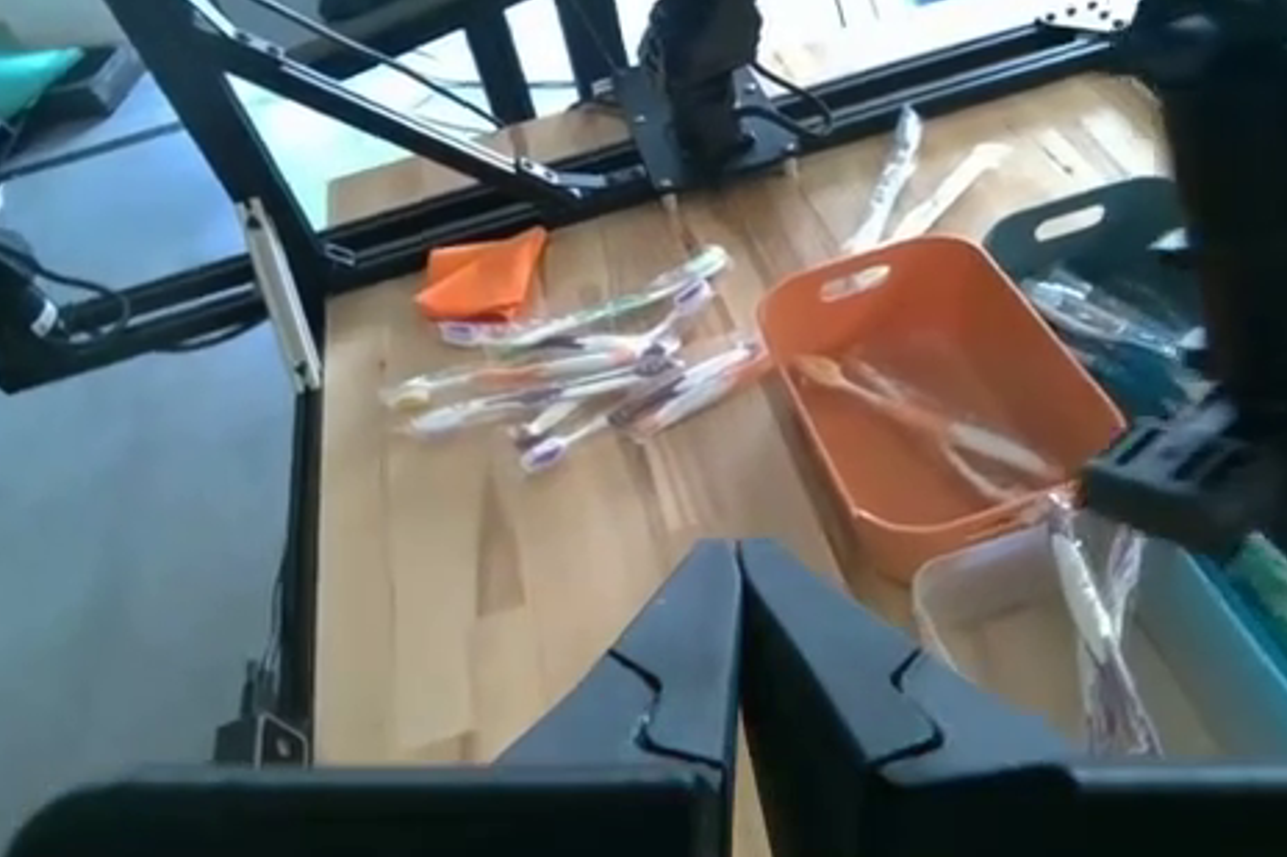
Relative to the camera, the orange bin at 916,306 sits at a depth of 0.596 meters.
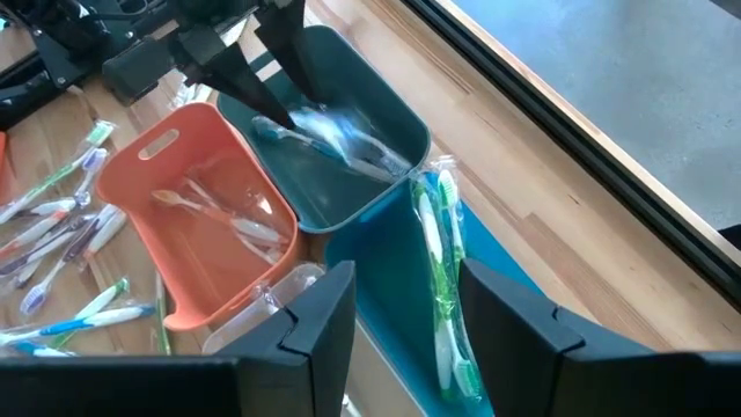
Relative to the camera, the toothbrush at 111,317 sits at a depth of 0.398 meters.
